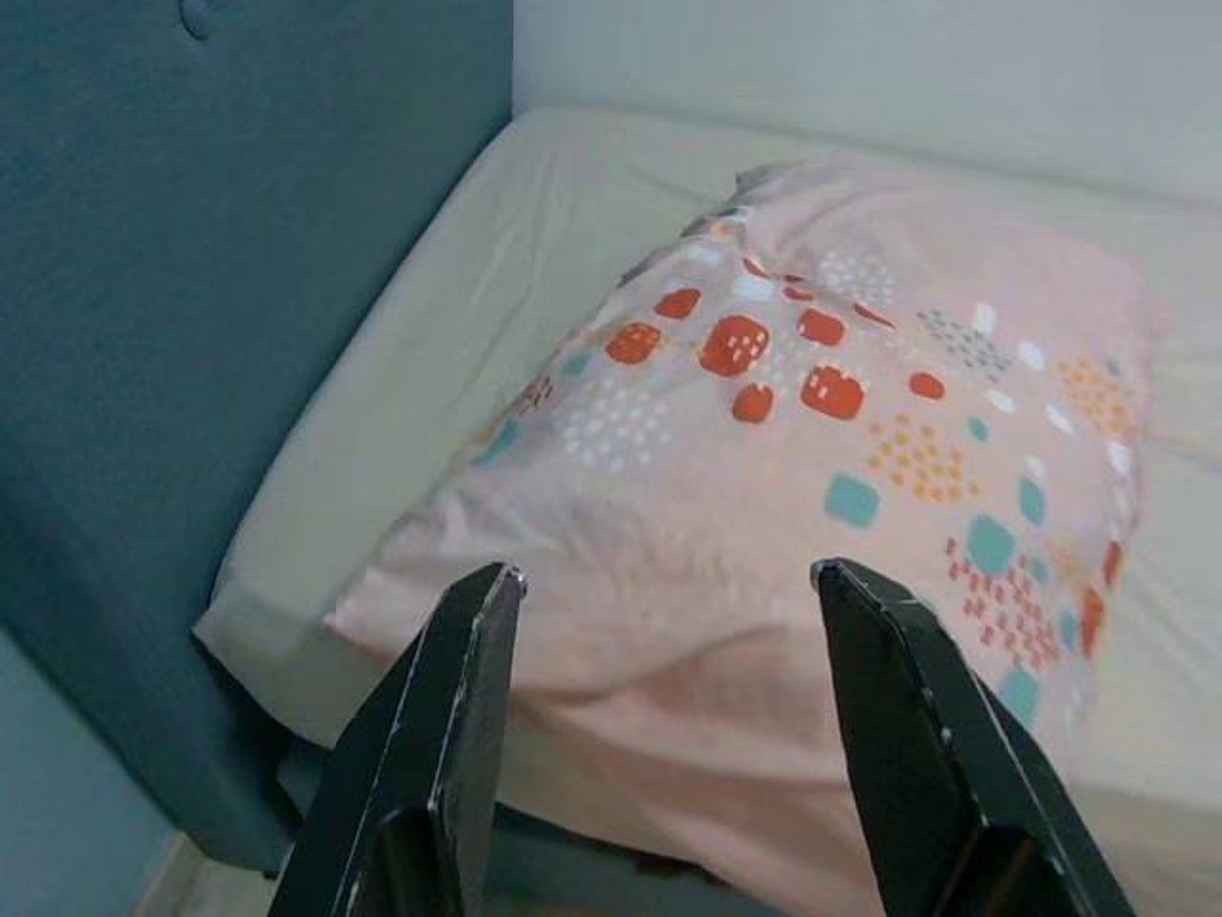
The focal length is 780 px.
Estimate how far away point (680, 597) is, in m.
0.355
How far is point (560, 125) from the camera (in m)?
0.977
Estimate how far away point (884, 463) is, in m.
0.386
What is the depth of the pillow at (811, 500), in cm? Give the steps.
True span ≈ 32.9 cm
Edges: (565, 344), (1089, 676)
Span in the image = √((1089 − 565)² + (676 − 344)²) = 620 px
Depth = focal length × true span / span in the image = 780 × 32.9 / 620 = 41.4 cm
